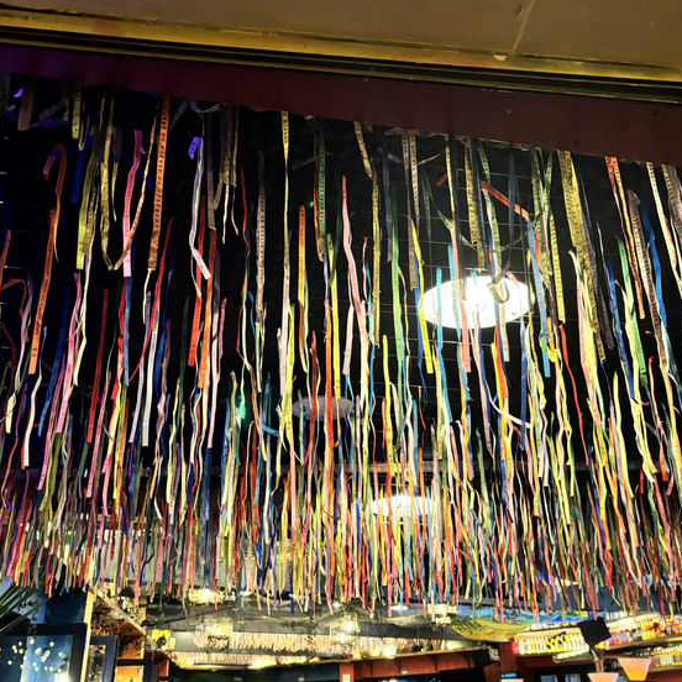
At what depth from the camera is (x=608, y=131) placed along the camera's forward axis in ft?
3.68

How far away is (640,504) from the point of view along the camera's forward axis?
5409mm

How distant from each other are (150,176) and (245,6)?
1.40 meters

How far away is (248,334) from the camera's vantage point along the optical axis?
10.9 ft

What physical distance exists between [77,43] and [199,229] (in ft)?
5.07

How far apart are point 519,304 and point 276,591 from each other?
3.71 meters

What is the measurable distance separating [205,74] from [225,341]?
93.3 inches

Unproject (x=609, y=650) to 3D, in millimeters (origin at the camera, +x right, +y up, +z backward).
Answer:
(4320, -4975, -10292)

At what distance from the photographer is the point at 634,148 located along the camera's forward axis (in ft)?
3.86

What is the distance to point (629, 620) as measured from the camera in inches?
360

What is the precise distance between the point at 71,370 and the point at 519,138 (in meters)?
1.57

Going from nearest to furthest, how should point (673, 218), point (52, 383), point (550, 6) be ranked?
point (550, 6)
point (673, 218)
point (52, 383)

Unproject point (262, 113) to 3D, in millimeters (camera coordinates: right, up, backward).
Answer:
(-232, 675, -1935)

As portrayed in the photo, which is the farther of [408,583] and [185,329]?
[408,583]

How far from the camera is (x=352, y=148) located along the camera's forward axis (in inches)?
81.5

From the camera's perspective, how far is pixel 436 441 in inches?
132

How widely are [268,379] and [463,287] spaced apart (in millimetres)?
2029

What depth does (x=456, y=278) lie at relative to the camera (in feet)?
6.02

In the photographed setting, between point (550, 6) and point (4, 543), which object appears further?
point (4, 543)

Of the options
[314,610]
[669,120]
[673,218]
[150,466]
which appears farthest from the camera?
[314,610]

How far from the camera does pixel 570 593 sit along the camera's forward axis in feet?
24.8

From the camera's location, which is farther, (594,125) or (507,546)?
(507,546)

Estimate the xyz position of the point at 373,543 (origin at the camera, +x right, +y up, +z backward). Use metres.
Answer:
(0.24, -1.45, -4.64)
